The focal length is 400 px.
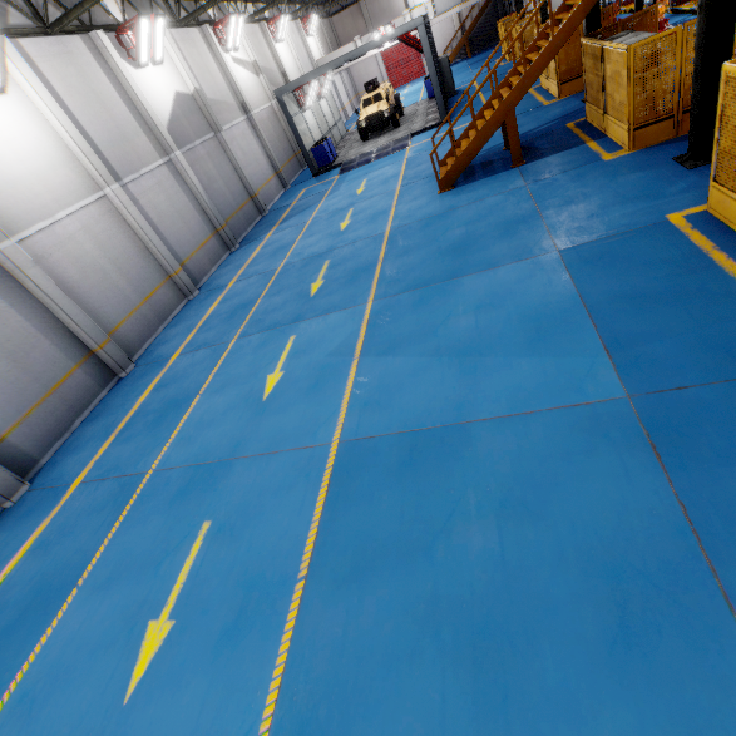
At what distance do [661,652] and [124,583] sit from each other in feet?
21.1

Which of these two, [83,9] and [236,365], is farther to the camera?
[83,9]

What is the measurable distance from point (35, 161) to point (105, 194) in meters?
1.88

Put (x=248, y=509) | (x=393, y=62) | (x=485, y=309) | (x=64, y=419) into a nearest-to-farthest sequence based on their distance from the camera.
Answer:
(x=248, y=509)
(x=485, y=309)
(x=64, y=419)
(x=393, y=62)

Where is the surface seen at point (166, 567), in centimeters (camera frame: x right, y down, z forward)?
(-283, 280, 582)

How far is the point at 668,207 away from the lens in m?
7.37

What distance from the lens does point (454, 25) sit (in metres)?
38.4

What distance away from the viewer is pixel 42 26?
451 inches

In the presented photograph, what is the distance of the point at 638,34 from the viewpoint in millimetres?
9080

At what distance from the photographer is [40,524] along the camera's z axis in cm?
783

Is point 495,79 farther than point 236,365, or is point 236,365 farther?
point 495,79

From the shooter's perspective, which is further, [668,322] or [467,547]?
[668,322]

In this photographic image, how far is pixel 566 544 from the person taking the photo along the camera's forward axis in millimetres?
3961

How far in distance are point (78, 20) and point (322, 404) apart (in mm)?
15422

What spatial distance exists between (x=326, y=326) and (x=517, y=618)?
6.77 m

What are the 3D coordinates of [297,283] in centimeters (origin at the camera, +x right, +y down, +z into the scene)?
(-205, -248, 1178)

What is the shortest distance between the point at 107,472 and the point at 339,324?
5577 mm

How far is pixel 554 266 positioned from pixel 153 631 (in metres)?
8.37

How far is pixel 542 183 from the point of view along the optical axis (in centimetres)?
1033

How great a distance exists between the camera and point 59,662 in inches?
211

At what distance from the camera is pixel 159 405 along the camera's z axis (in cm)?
950

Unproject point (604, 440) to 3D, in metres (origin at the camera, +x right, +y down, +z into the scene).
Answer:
(2.73, 0.83, 4.57)

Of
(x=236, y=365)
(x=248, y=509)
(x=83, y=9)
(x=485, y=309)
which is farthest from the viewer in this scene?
(x=83, y=9)
